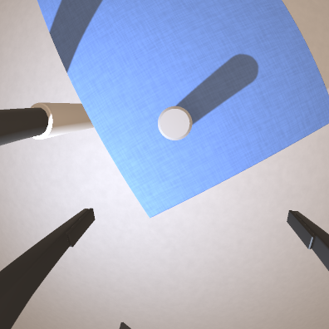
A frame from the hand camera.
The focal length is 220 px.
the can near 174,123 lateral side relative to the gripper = left
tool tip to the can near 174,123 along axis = 23.0 cm
